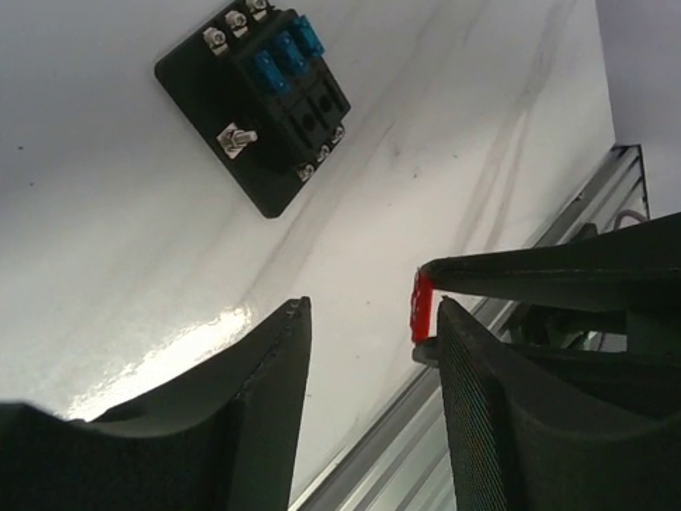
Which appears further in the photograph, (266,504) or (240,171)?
(240,171)

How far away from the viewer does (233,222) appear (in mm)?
252

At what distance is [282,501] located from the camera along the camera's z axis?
0.377 feet

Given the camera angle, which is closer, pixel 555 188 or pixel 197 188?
pixel 197 188

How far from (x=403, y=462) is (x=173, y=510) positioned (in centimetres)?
30.5

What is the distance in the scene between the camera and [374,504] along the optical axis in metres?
0.323

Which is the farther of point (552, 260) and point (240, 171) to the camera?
point (240, 171)

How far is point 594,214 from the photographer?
578mm

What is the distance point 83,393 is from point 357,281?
0.501ft

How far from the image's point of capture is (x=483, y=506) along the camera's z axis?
0.082 m

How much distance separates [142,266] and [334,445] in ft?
0.491

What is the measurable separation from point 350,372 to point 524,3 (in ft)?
1.152

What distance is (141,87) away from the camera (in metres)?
0.218

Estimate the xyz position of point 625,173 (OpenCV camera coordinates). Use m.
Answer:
(0.352, -0.101, 0.652)

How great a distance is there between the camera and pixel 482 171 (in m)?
0.410

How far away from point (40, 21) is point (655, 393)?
221 millimetres

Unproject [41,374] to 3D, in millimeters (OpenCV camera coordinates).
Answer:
(-104, 41, 197)

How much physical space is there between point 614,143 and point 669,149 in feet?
0.212

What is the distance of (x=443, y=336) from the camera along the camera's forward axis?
5.34 inches

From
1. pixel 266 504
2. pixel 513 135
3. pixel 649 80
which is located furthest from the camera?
pixel 649 80

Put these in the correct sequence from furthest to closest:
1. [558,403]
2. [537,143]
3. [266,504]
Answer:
[537,143] → [266,504] → [558,403]

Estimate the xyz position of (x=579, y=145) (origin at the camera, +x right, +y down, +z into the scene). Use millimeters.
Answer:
(250, -115, 555)

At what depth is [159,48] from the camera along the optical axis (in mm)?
223
